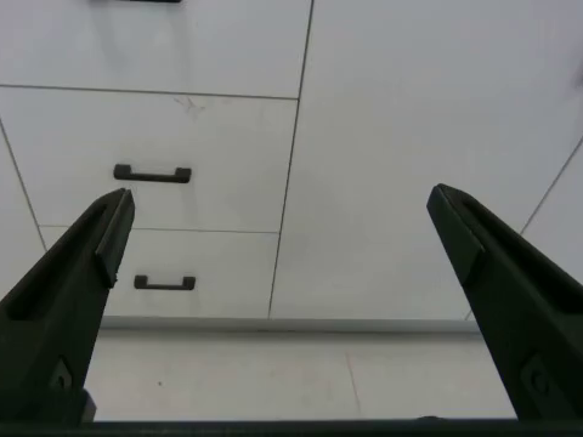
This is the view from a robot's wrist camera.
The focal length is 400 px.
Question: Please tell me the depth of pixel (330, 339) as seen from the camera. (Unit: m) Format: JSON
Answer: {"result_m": 0.844}

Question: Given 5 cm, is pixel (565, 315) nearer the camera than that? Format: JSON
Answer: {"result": false}

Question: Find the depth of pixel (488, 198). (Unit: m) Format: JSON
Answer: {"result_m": 0.622}

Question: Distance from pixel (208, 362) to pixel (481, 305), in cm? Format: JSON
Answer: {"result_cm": 73.5}

